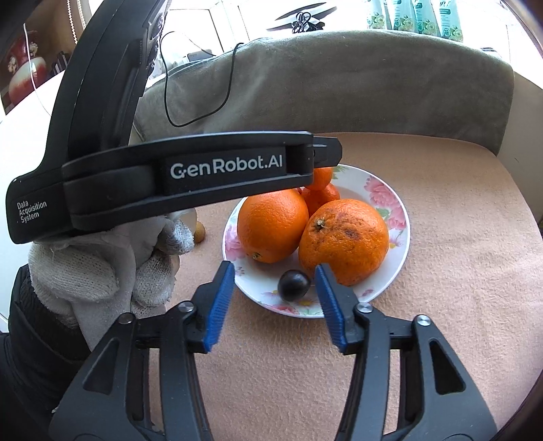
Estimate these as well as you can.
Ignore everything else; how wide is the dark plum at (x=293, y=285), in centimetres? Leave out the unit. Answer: 2.2
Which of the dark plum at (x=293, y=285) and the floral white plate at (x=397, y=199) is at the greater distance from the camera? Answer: floral white plate
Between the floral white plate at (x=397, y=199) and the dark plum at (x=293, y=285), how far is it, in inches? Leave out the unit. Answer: 5.1
